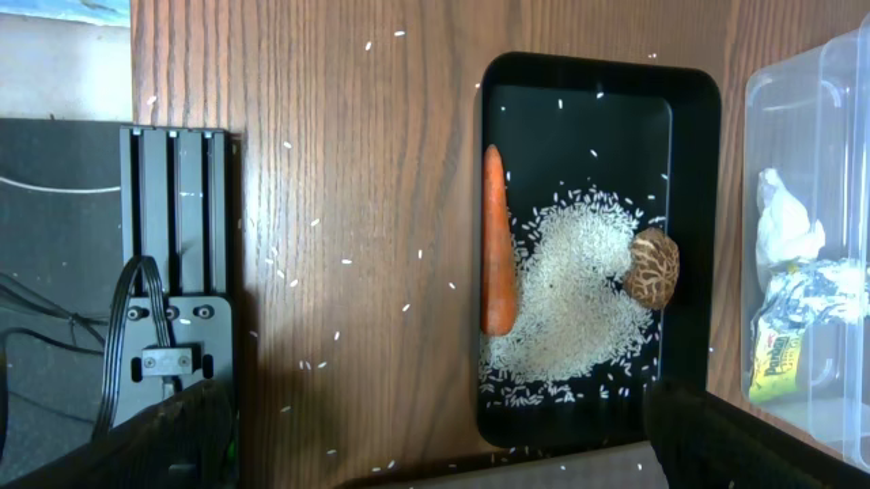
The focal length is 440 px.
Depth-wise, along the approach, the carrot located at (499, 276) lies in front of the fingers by 19.8 centimeters.
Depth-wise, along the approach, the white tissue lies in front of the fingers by 25.7 centimeters.
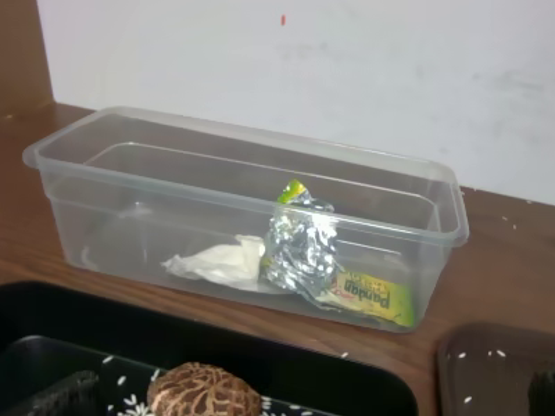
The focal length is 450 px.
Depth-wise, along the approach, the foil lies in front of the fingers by 21.8 centimeters.
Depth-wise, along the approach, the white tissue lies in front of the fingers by 22.5 centimeters.
